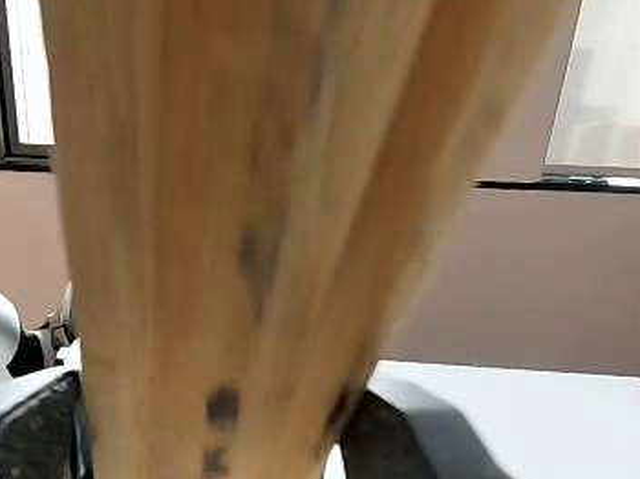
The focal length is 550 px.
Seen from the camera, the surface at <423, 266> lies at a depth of 7 cm.
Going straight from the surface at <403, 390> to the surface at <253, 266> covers 3 cm.
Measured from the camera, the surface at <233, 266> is 7 cm away.
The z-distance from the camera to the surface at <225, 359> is 7 cm.
